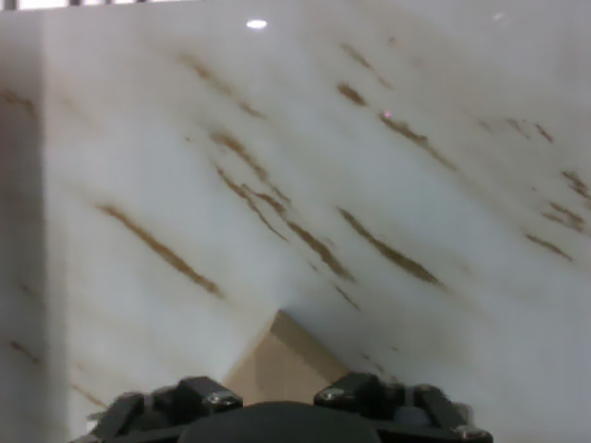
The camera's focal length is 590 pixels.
camera to the surface at (387, 367) distance pls
(1) 1.14 metres (2) 2.10 metres (3) 0.62 metres (4) 0.33 metres
4

Estimate depth: the surface at (505, 318).
(1) 0.59 metres (2) 0.33 metres
2

I'd like to know the distance between the surface at (83, 422) and the surface at (112, 292).
(1) 0.08 metres (2) 0.04 metres
1

Roughly how far is the surface at (530, 413) from the surface at (505, 318) in the actual scene?
(1) 0.08 metres (2) 0.05 metres
2

Work out how far the surface at (96, 270) is from the surface at (163, 234).
(1) 0.09 metres (2) 0.05 metres (3) 0.06 metres
2

From where this photo was taken, how far away is the surface at (83, 422)?
(1) 0.07 metres (2) 0.35 metres (3) 0.16 metres
2

What's the depth of the surface at (530, 413) in this frame?
(1) 0.15 metres (2) 0.33 metres
2

